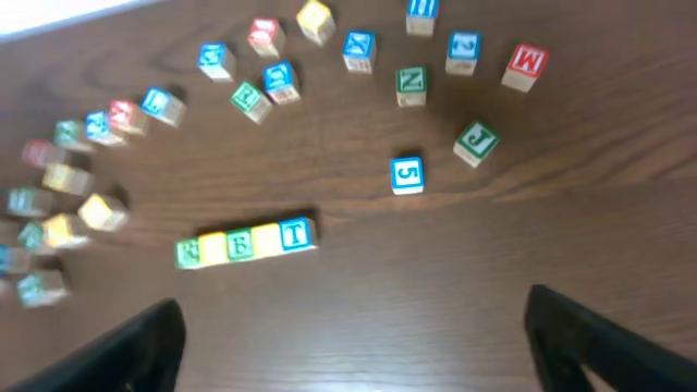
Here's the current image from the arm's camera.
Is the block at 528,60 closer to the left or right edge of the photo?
right
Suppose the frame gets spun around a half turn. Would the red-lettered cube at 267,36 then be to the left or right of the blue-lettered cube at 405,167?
right
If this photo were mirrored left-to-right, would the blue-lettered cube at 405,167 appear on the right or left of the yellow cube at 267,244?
left
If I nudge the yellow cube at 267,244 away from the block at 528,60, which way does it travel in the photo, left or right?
left
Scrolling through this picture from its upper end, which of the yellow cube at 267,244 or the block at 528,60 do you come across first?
the block
